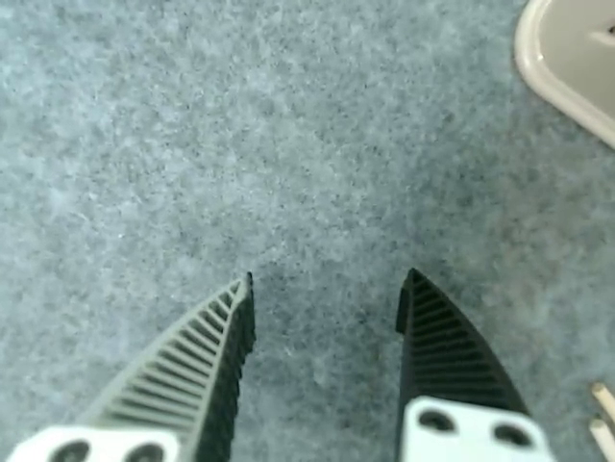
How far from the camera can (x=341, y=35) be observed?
12.4cm

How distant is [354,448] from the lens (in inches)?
5.16

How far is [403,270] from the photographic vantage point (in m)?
0.13

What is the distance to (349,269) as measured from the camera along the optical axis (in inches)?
5.02

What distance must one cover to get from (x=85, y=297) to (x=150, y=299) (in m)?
0.02

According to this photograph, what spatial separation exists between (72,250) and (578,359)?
0.511 feet

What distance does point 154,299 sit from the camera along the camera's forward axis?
0.12 m

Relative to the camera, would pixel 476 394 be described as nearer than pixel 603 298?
Yes

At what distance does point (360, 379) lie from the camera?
130 mm

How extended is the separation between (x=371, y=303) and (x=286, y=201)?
3.9cm

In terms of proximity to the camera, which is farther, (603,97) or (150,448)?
(603,97)

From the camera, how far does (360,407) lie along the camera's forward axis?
13.1 centimetres

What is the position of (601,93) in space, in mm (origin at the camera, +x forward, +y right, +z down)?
(130, 88, -42)

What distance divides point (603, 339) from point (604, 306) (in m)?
0.01

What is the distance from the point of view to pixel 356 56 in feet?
0.41

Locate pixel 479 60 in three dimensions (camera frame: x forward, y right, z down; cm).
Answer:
(13.0, 5.2, -5.2)

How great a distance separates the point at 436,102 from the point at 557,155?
0.138 feet

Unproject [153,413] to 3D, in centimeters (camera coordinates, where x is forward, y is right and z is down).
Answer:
(7.8, -2.7, 3.2)

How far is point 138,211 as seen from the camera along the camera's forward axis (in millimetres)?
119

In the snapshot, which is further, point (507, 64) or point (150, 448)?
point (507, 64)

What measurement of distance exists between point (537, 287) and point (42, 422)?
5.89 inches
